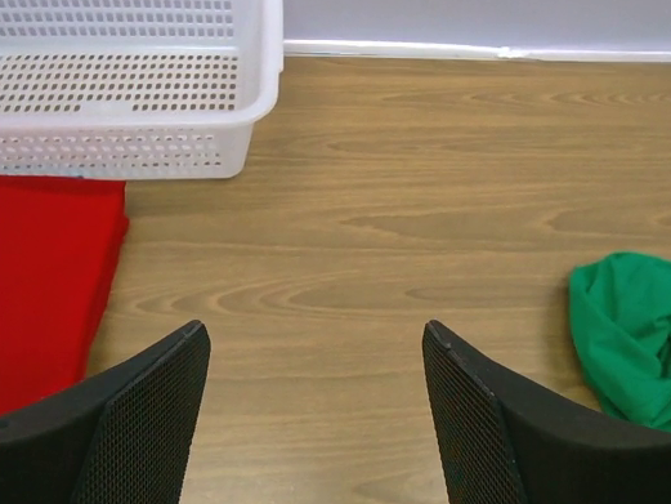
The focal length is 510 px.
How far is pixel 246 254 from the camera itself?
42.4cm

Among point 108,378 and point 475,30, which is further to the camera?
point 475,30

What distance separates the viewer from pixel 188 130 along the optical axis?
0.381 meters

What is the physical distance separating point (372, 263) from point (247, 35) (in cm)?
28.5

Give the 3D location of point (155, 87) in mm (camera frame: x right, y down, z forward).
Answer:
(-187, -171, 526)

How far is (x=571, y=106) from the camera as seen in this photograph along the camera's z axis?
55.3cm

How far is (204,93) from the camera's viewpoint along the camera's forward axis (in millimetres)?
524

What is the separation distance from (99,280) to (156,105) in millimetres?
221

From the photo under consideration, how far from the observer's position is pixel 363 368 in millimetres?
375

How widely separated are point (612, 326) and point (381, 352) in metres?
0.166

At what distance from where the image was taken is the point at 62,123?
355 millimetres

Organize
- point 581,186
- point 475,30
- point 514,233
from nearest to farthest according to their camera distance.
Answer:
point 514,233 < point 581,186 < point 475,30

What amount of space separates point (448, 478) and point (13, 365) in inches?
12.01

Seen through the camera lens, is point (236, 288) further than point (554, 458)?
Yes

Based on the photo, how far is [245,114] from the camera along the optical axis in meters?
0.367

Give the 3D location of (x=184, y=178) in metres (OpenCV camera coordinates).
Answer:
(-0.135, -0.066, 0.455)

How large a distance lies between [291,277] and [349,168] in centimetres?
13.3

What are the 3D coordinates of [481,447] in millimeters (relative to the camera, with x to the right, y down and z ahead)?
(27, 36, 91)

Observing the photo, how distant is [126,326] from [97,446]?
1.072 ft

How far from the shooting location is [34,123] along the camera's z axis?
13.94 inches

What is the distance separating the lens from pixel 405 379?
14.62 inches

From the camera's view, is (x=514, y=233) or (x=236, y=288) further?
(x=514, y=233)

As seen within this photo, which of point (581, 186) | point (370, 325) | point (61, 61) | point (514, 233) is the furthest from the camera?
point (61, 61)
